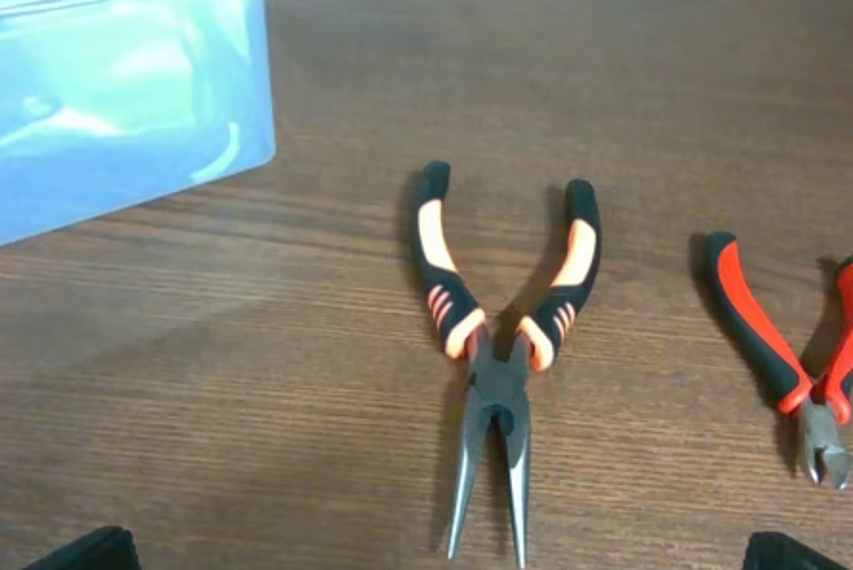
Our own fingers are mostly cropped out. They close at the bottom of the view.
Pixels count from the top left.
> Side of the pliers at (497, 402) with respect to the end effector: left or right? Answer in a sentence.
I'm going with right.
> distance from camera to the pliers at (497, 402)? Roughly is fine. Answer in a sentence.
It's roughly 0.21 meters from the lens.
